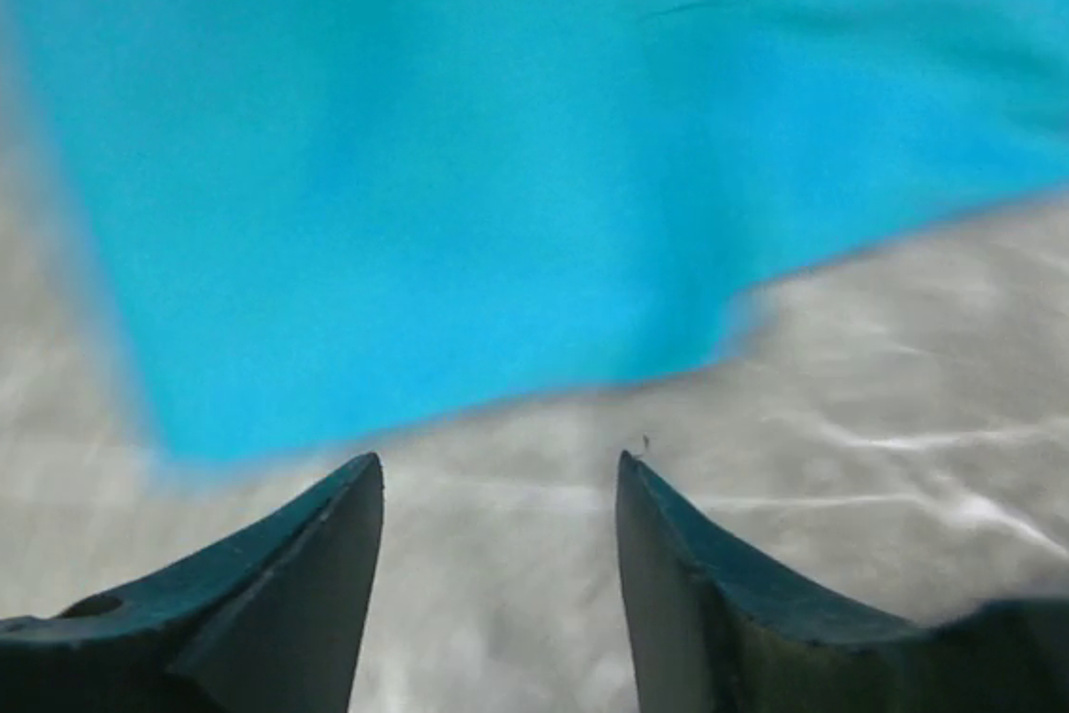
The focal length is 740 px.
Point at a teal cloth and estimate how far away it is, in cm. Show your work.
Location: (391, 180)
Edges: (74, 198), (1007, 198)
Size in the image = 1007 - 74 = 933 px
True size: about 30.4 cm
Distance = focal length * true size / size in the image = 740 * 30.4 / 933 = 24.1 cm
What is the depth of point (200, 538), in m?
0.274
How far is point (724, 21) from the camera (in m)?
0.221
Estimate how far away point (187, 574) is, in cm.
8.7
